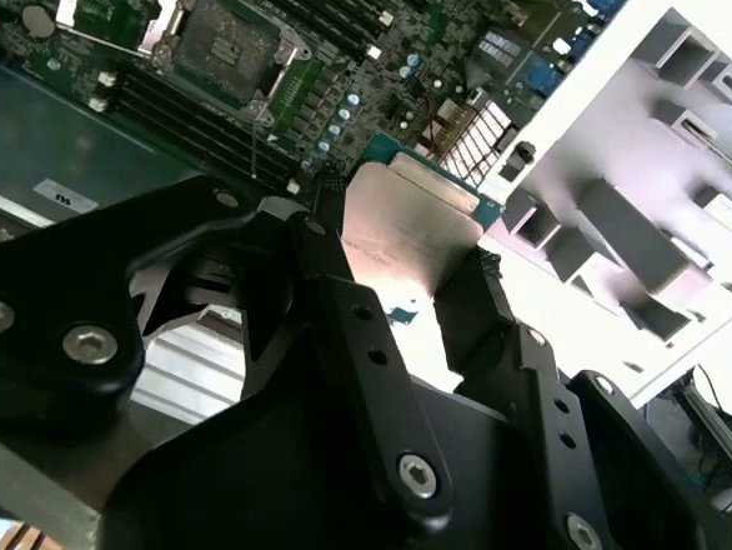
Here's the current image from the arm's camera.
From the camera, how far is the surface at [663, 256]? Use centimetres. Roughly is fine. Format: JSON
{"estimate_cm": 31}
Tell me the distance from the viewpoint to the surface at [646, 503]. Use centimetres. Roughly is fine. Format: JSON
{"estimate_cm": 9}
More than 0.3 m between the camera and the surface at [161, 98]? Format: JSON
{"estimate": true}
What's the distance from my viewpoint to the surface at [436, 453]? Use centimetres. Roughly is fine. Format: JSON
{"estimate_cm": 7}
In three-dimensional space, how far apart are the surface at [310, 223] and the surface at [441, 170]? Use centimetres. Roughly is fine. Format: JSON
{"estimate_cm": 5}
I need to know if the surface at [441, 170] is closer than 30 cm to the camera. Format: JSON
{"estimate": true}
